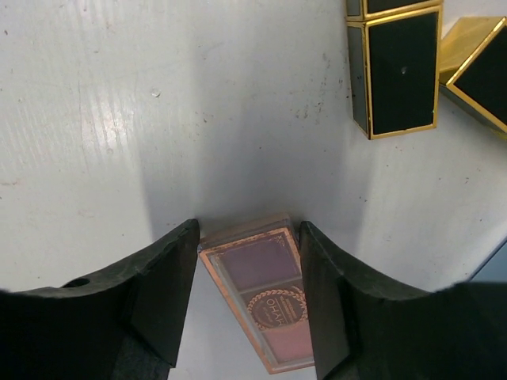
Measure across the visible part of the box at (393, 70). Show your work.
Physical size ≈ 2.8 cm
Edge pixels: (350, 73), (438, 67)
Size in the image = √((438 - 350)² + (73 - 67)²) = 88 px
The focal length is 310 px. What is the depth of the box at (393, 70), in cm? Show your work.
Depth = focal length · physical size / size in the image = 310 · 2.8 / 88 = 9.9 cm
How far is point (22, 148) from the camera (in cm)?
13.4
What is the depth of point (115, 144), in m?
0.131
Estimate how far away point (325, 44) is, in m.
0.111
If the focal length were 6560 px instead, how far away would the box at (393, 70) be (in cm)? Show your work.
Depth = focal length · physical size / size in the image = 6560 · 2.8 / 88 = 208.7 cm
